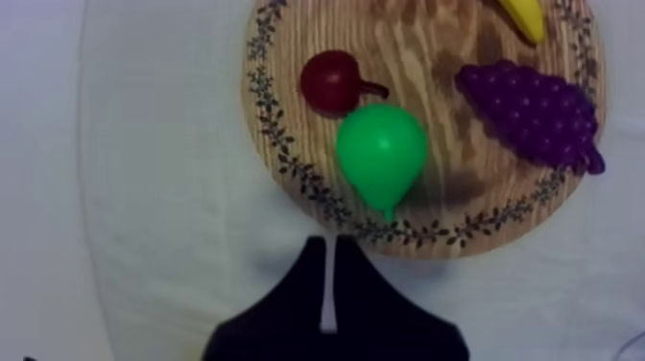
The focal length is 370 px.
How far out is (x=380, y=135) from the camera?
257 mm

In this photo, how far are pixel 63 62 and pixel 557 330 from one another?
660 millimetres

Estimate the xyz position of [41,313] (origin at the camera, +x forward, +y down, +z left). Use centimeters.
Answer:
(48.2, 22.8, 49.0)

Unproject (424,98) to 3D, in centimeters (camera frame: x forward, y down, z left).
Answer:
(30.2, -7.2, -8.7)

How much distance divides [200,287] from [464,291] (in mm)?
279

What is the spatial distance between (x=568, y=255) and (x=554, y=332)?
8.9 centimetres

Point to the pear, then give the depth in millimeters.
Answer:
[383,148], 258 millimeters

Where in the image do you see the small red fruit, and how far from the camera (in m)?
(331, 82), 0.272 m

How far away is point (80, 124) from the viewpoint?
0.385 metres

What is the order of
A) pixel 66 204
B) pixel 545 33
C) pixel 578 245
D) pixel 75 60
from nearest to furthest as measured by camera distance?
pixel 545 33, pixel 578 245, pixel 75 60, pixel 66 204

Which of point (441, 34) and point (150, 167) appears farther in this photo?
point (150, 167)

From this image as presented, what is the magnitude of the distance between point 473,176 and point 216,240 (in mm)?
258

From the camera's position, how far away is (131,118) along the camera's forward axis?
1.206 ft

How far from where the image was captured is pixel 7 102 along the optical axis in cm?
40.5

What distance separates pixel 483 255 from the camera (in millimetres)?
315

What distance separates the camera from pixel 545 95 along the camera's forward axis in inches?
9.18

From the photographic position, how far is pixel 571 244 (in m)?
0.293

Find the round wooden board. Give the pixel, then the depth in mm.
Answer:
(288, 144), 324 mm

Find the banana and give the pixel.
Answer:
[523, 13]

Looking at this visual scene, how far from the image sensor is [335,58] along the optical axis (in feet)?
0.889
